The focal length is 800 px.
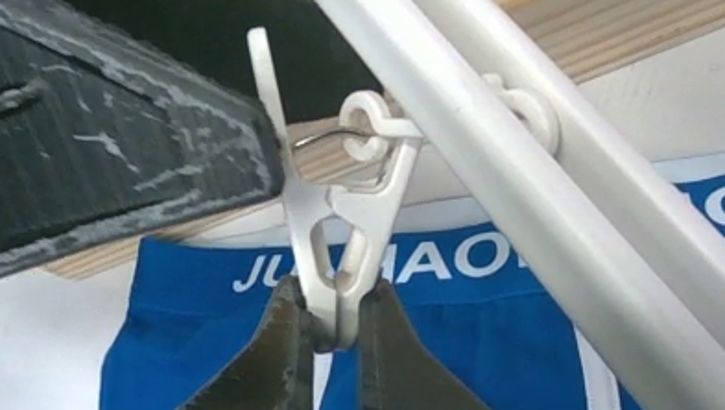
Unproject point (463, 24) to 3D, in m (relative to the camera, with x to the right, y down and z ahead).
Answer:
(0.016, -0.029, 0.129)

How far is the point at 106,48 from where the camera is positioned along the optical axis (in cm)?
10.9

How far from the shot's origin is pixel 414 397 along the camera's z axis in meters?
0.09

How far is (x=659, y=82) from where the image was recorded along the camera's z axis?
0.28 m

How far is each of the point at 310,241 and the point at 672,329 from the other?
2.34 inches

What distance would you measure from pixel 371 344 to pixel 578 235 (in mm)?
31

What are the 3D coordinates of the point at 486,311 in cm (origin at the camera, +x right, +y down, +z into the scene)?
(4.1, 3.6, 26.9)

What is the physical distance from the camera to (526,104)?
119mm

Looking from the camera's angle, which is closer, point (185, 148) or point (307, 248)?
point (185, 148)

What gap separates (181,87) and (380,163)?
0.133 feet

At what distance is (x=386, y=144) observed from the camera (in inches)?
5.23

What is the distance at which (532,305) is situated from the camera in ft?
0.86

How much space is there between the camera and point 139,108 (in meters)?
0.11

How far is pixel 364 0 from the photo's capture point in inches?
4.94

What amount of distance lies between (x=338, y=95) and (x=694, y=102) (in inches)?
6.22

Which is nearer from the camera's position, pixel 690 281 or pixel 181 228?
pixel 690 281

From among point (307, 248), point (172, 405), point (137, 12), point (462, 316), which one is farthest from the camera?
point (172, 405)

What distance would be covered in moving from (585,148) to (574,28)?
16.4 centimetres

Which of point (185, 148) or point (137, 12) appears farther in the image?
point (137, 12)

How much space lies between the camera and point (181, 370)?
0.32m

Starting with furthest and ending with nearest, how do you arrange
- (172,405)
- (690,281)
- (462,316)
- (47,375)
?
(47,375) > (172,405) > (462,316) > (690,281)

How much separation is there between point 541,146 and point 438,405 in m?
0.04

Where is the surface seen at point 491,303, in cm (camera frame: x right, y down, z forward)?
(4.3, 3.3, 26.8)
